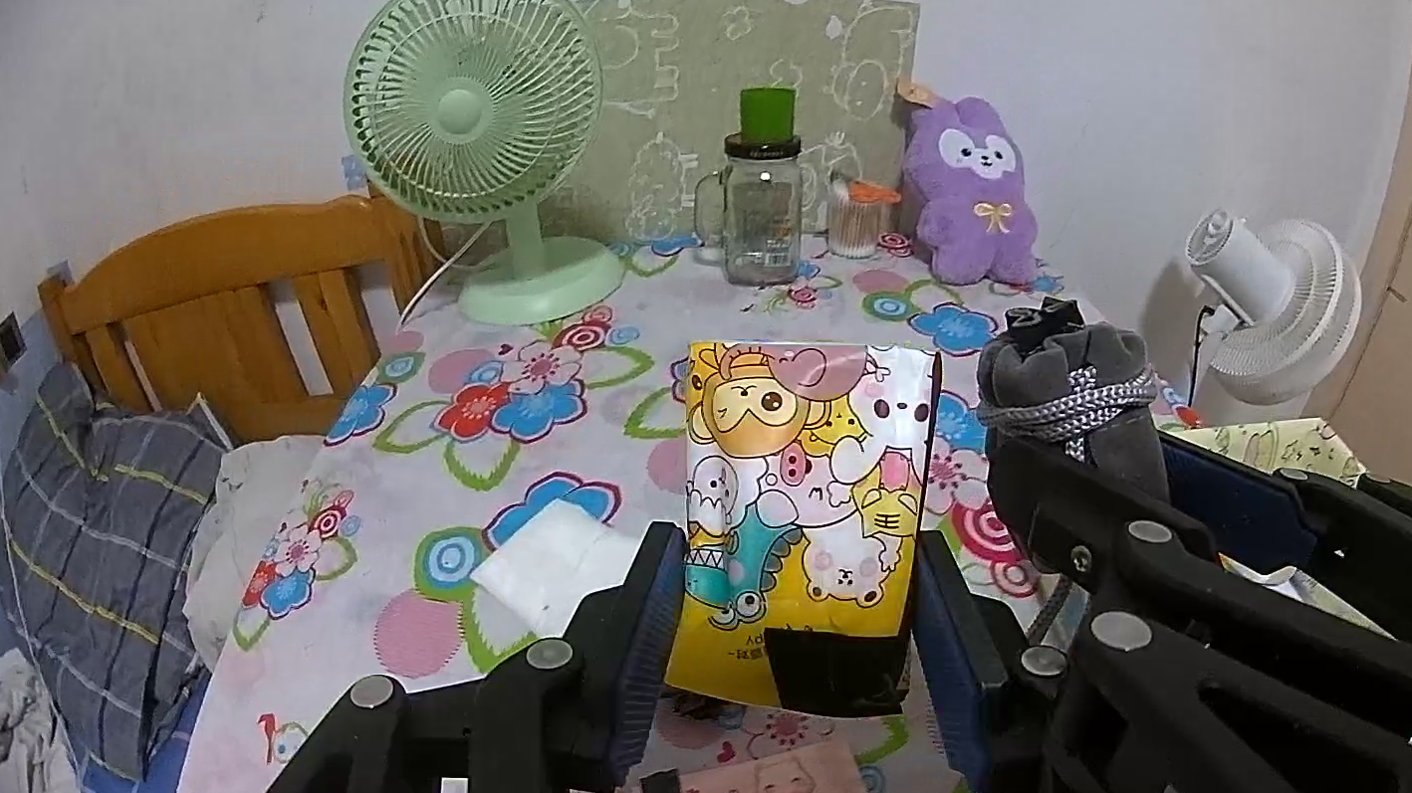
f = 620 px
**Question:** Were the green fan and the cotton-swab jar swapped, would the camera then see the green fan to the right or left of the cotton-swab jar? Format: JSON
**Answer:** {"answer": "right"}

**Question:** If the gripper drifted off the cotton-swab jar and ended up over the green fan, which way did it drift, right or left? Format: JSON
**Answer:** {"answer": "left"}

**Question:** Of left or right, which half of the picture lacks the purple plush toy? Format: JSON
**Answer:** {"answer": "left"}

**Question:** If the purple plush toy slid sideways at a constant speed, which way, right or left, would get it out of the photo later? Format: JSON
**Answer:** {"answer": "left"}

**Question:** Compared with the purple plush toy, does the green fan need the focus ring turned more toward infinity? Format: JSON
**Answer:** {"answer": "no"}

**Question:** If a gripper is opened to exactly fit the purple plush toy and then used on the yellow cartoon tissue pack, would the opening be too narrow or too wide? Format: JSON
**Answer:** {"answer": "too wide"}

